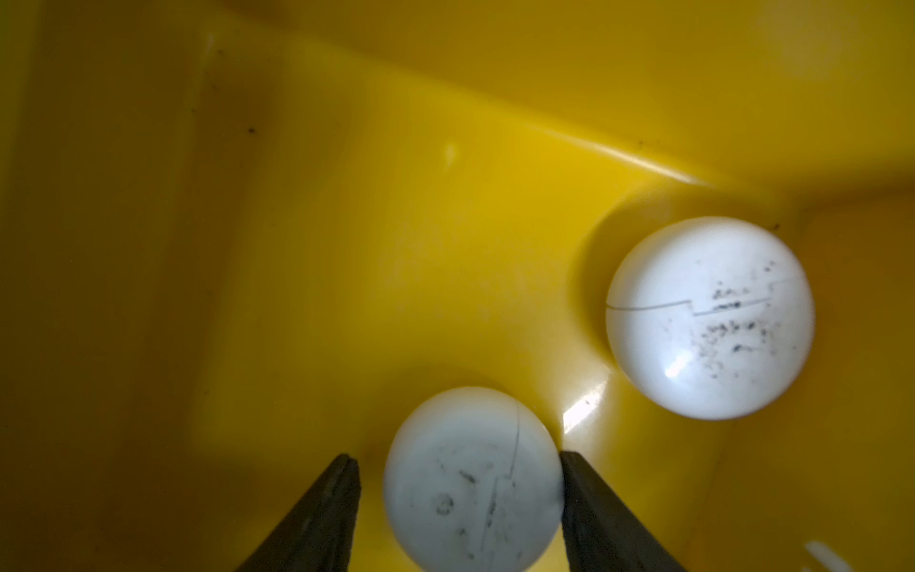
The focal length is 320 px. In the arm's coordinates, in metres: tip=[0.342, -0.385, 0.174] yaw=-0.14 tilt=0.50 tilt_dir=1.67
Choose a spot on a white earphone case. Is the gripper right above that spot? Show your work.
White earphone case: pixel (471, 485)
Where the gripper would land: (457, 465)
Error right in the image ~ 0.006 m
Error up in the image ~ 0.004 m
Image right, in the arm's axes = (cos(yaw), sin(yaw)) = (cos(-0.14), sin(-0.14)) = (0.990, -0.140)
Image up, in the arm's axes = (-sin(yaw), cos(yaw)) = (0.140, 0.990)
Move = error right * image right + error up * image up = 0.006 * (0.990, -0.140) + 0.004 * (0.140, 0.990) = (0.006, 0.003) m
New position = tip + move = (0.342, -0.385) + (0.006, 0.003) = (0.348, -0.382) m
Length of the move = sqrt(0.006**2 + 0.003**2) = 0.007 m
Lined up (within 0.02 m)? 0.007 < 0.02, so yes
